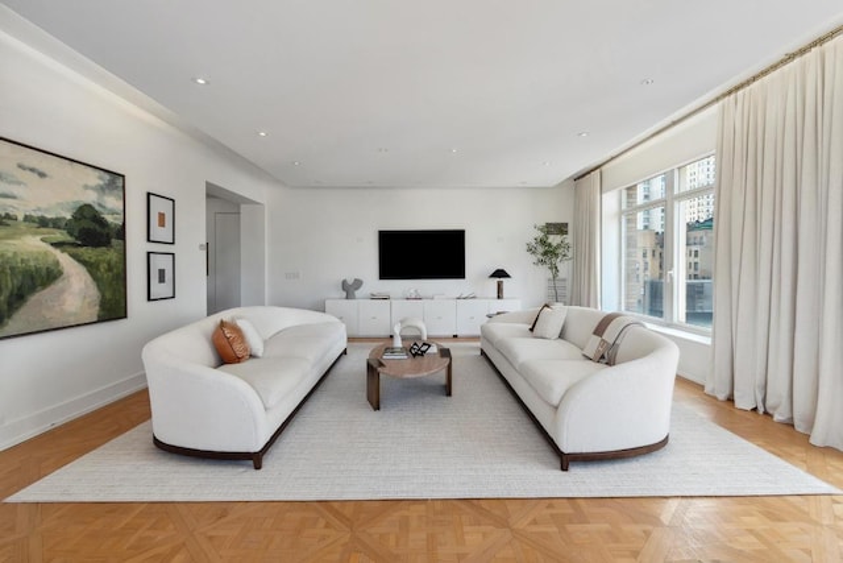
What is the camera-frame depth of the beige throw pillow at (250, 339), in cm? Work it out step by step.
Edge pixels: (242, 318), (261, 357)
Real size parallel to the image plane: about 39.3 cm
Apparent size = sqrt((261 - 242)^2 + (357 - 318)^2) = 43 px
Focal length: about 380 px
Depth = focal length * real size / apparent size = 380 * 39.3 / 43 = 347.3 cm
